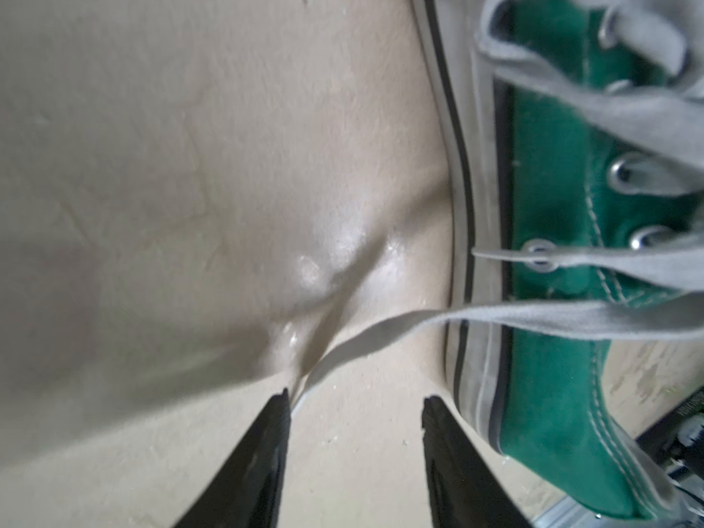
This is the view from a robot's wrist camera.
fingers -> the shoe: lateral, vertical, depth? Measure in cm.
5.6 to the right; 8.4 up; 1.4 forward
